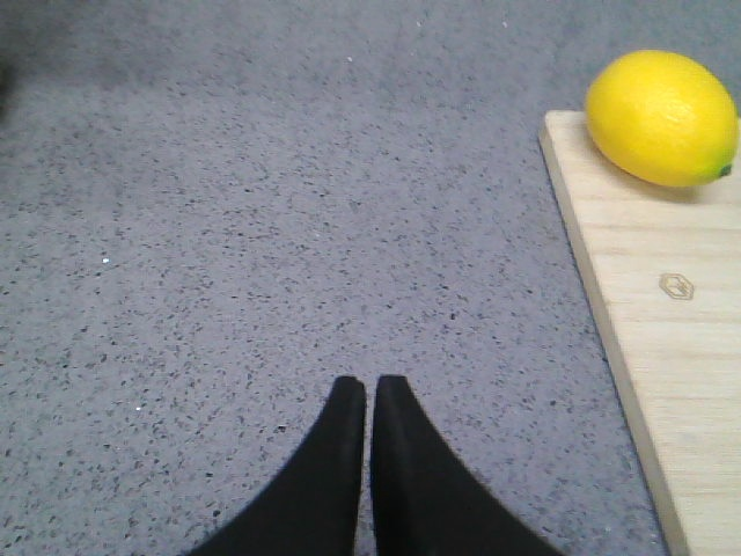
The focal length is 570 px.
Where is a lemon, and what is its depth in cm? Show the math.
Pixel: (662, 116)
Edge pixels: (661, 51), (661, 184)
Size in pixels = 184 - 51 = 133 px
Actual size ≈ 7.2 cm
Depth = focal length · actual size / size in pixels = 570 · 7.2 / 133 = 30.9 cm
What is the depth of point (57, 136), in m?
0.359
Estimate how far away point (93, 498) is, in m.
0.232
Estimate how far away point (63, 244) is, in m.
0.308
